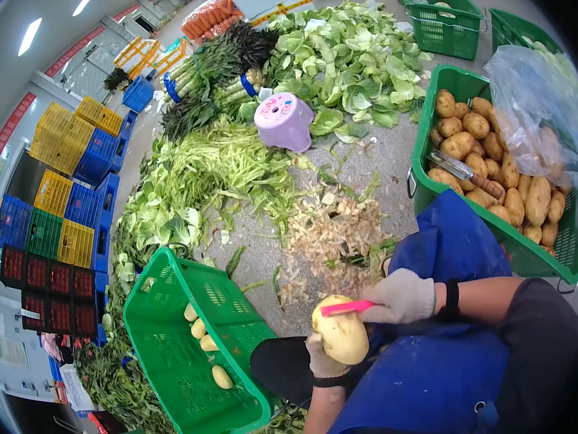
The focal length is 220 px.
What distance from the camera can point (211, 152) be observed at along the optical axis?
104.8cm

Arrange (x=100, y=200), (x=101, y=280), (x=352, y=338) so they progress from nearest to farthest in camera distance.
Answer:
(x=352, y=338)
(x=101, y=280)
(x=100, y=200)

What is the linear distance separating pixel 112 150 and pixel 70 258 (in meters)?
1.526

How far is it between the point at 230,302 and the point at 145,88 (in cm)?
314.6

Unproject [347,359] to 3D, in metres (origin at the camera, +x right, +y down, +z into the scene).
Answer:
(0.092, 0.214, 0.277)

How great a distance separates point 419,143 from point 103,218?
2570 mm

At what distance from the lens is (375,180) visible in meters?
0.835

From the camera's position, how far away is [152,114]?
2.106 m

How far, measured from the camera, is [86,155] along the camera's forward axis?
1.708 meters

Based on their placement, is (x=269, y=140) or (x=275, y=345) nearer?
(x=275, y=345)

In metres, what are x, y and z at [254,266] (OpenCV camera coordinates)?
(-0.147, 0.216, 0.949)

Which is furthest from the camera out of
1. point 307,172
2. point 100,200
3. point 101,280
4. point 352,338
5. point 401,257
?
point 100,200

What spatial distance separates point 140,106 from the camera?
2269mm

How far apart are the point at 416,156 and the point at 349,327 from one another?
1.281ft

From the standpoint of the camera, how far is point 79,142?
157.5cm

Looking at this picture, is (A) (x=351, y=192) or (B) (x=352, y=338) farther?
(A) (x=351, y=192)

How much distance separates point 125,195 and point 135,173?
0.241m

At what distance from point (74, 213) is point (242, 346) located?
227.3cm

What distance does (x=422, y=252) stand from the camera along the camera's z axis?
35.0 cm

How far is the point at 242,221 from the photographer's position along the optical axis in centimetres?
104.9

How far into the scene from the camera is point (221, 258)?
1.021m

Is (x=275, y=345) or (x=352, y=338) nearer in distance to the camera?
(x=352, y=338)

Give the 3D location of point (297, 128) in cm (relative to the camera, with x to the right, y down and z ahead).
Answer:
(4.0, -38.2, 91.4)
